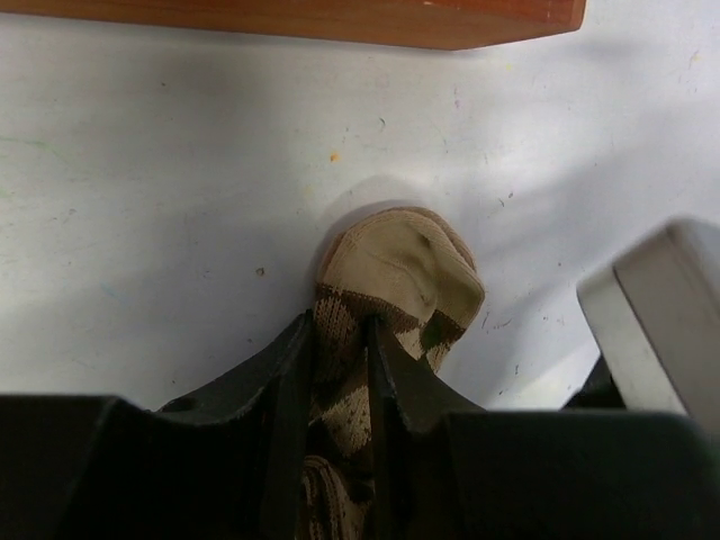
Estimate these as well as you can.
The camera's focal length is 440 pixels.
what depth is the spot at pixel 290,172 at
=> 135 millimeters.
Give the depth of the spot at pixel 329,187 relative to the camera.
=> 144 millimeters.
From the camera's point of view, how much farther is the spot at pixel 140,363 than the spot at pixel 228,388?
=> 39 millimeters.
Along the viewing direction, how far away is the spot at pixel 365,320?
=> 151 millimeters.
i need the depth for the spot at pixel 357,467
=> 165 millimeters.
